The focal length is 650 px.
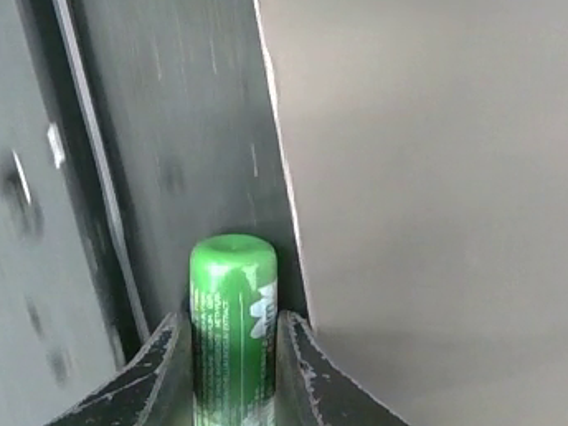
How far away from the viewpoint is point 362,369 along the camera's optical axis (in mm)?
136

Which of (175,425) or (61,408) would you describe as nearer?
(175,425)

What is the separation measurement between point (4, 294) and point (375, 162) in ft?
0.259

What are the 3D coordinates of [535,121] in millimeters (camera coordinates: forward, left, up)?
(119, -45, 16)

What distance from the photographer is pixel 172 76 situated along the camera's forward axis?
0.397ft

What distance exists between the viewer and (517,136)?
0.392ft

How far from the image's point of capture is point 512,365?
5.26 inches

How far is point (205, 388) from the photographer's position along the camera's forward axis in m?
0.131

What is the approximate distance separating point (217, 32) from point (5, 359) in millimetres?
80

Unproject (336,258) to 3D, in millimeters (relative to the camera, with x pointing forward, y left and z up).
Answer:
(128, -10, -9)

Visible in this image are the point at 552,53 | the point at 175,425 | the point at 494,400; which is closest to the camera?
the point at 175,425

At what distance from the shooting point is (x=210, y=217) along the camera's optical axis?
0.130 metres

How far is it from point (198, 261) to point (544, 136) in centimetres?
6.8

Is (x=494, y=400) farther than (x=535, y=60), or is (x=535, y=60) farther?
(x=494, y=400)

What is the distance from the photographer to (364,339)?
133 mm

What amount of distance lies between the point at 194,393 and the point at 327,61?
62mm

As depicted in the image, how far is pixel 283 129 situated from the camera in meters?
0.121

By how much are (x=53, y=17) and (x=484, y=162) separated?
3.28 inches

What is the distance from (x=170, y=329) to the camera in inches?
4.91

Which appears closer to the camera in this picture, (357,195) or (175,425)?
(175,425)

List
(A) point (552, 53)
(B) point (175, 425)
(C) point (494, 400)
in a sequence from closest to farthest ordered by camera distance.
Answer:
(B) point (175, 425)
(A) point (552, 53)
(C) point (494, 400)

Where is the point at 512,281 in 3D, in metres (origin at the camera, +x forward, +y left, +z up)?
(0.128, -0.045, -0.013)
